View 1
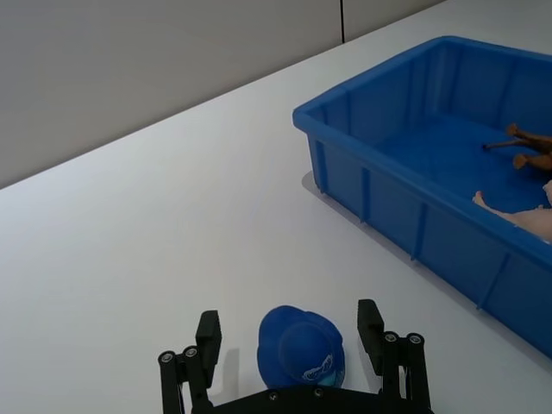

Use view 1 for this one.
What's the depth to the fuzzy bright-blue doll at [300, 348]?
142 mm.
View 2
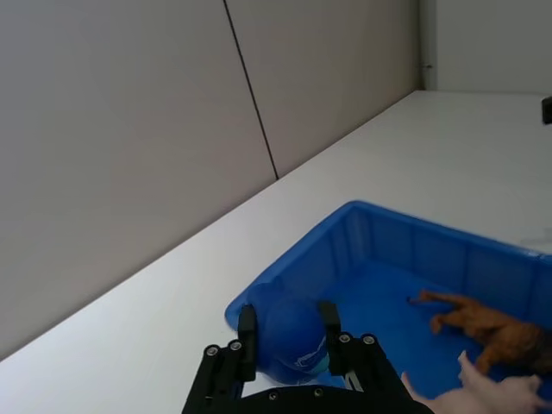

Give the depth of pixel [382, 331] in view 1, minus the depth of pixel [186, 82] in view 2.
-293 mm.
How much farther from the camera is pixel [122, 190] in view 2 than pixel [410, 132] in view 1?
117 mm.
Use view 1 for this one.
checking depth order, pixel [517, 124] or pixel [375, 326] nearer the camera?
Pixel [375, 326].
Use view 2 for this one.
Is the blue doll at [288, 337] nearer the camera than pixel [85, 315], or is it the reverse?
The blue doll at [288, 337].
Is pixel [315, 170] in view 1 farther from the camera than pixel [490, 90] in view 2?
No.
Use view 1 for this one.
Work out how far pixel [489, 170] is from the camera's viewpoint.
266 mm.
